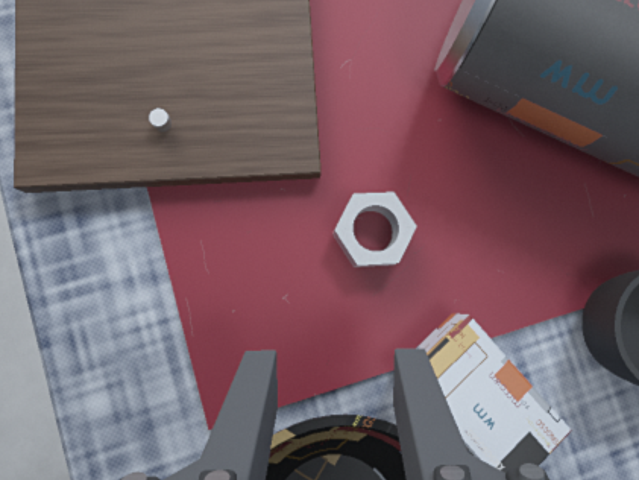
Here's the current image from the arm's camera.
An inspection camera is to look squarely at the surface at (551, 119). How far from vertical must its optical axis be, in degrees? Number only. 86
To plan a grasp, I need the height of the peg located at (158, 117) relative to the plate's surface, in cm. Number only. 0.7
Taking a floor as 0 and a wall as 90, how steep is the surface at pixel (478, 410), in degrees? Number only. 0
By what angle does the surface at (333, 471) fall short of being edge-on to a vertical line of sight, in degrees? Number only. 90
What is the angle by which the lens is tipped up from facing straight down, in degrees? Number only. 6
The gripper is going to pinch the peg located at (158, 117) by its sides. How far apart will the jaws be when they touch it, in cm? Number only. 0.6
